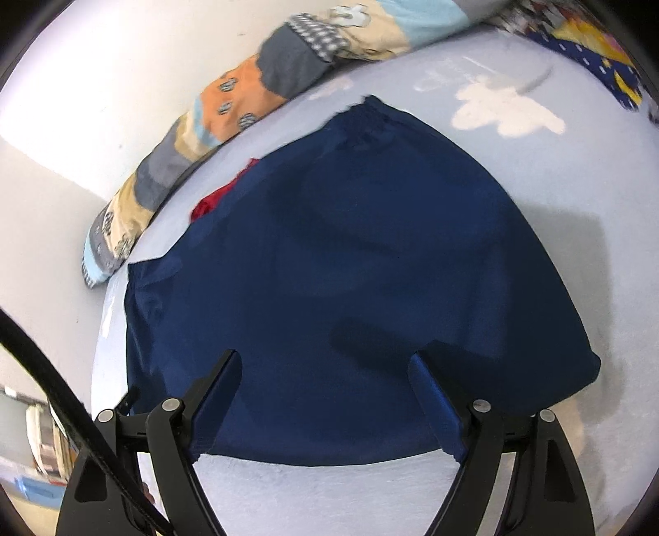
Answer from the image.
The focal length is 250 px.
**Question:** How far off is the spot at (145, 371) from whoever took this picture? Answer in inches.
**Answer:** 12.0 inches.

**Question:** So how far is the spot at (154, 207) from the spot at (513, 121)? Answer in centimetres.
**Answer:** 78.1 centimetres.

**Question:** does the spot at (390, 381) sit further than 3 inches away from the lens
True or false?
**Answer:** True.

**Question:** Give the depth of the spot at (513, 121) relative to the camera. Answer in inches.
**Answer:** 6.1 inches.

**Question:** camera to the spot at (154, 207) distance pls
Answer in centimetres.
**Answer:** 56.8 centimetres.

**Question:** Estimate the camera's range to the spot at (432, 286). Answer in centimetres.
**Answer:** 14.4 centimetres.

